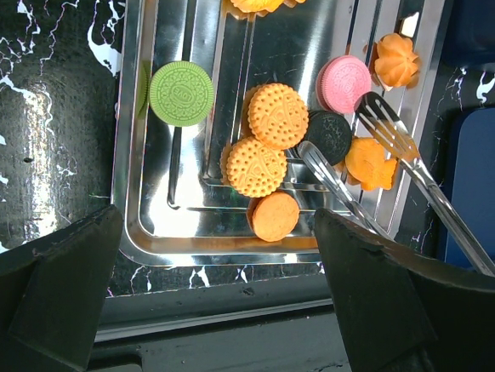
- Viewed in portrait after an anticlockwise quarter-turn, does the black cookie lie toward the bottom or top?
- Top.
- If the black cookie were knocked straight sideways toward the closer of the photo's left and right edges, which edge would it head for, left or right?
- Right.
